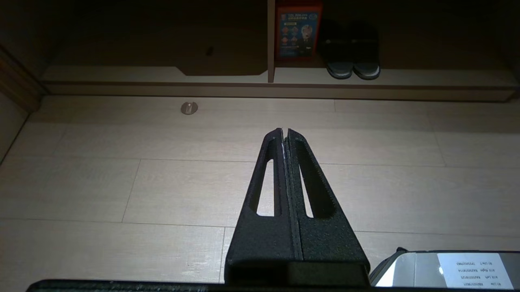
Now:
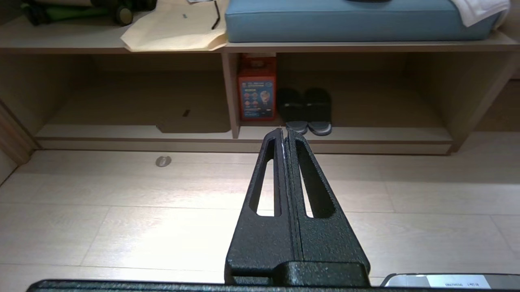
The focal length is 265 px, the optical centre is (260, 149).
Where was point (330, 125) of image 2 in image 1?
[378, 67]
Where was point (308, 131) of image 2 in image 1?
[353, 74]
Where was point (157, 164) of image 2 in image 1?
[183, 111]
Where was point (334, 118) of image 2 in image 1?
[382, 58]
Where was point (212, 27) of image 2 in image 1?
out of view
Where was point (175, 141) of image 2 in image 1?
[201, 86]
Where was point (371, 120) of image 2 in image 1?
[424, 60]
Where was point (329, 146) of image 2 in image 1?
[376, 92]
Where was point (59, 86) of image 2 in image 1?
[54, 16]
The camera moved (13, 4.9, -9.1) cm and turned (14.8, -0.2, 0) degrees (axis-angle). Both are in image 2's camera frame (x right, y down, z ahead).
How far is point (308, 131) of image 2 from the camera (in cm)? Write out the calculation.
In image 1: (353, 74)
Lens distortion: small
Without the rotation = (353, 74) rotated by (-14.8, 0.2, 0) degrees = (351, 144)
Disparity in x = 351 − 308 = 43 px
Pixels from centre = 351 − 260 = 91 px
Depth = (focal length × move right − pixels from centre × move ahead) / disparity = (265 × 13 − 91 × (-9.1)) / 43 = (3445 − (-828.1)) / 43 = 4273.1 / 43 = 99.4 cm
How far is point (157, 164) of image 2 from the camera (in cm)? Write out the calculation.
In image 1: (183, 111)
Lens distortion: small
Without the rotation = (183, 111) rotated by (-14.8, 0.2, 0) degrees = (184, 180)
Disparity in x = 184 − 157 = 27 px
Pixels from centre = 184 − 260 = -76 px
Depth = (focal length × move right − pixels from centre × move ahead) / disparity = (265 × 13 − (-76) × (-9.1)) / 27 = (3445 − 691.6) / 27 = 2753.4 / 27 = 102.0 cm
